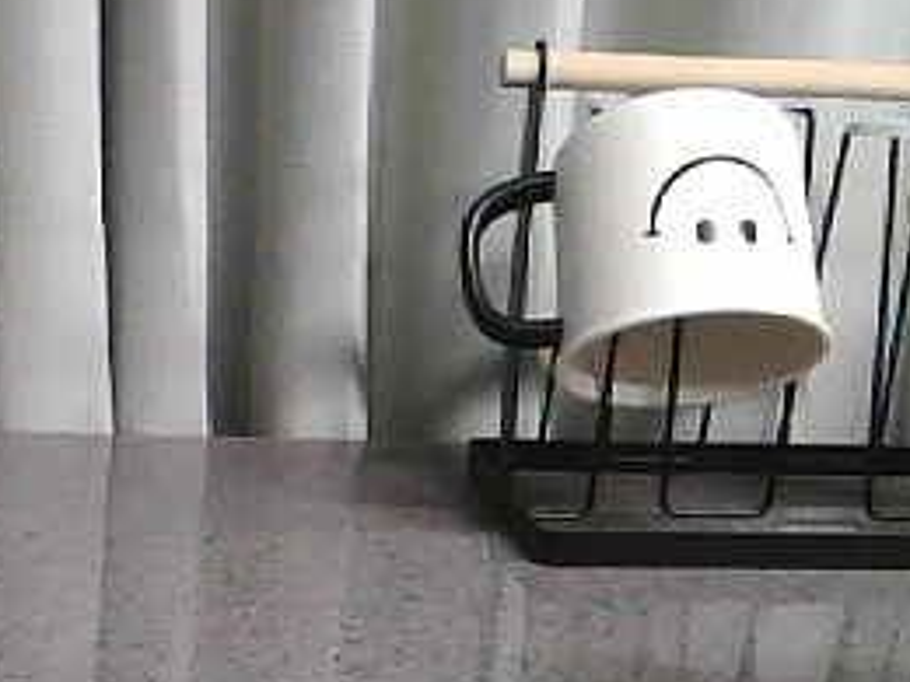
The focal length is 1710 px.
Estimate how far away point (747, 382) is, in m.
0.624
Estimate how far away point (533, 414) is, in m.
0.766
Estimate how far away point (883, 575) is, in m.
0.639
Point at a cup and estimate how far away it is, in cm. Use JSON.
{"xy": [680, 208], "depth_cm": 57.7}
